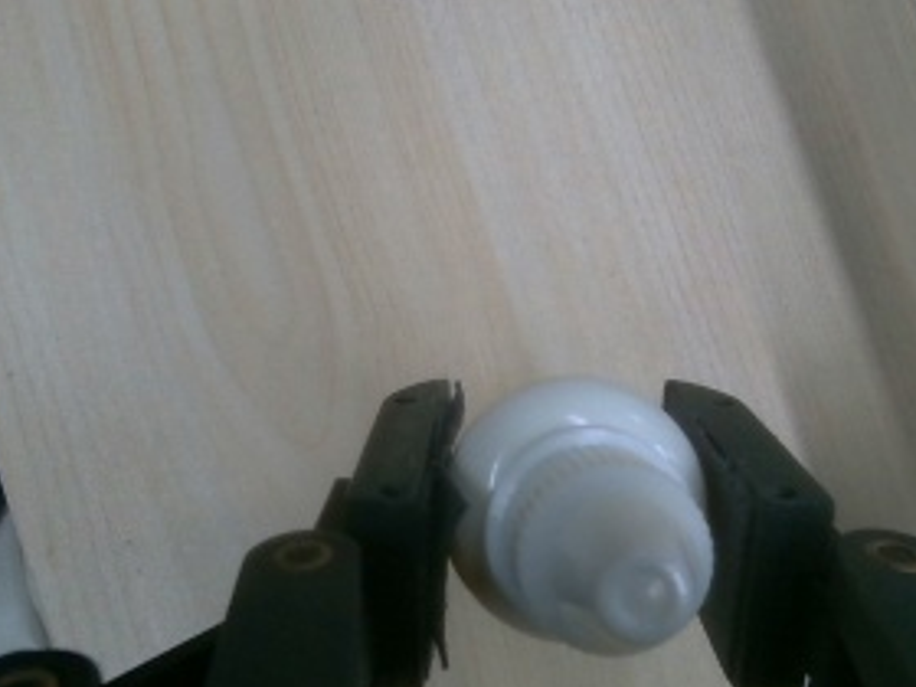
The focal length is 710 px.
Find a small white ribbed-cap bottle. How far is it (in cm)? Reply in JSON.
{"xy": [577, 508], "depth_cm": 7.4}
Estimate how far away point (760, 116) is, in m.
0.145
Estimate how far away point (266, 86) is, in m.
0.141
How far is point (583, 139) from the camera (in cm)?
14.4
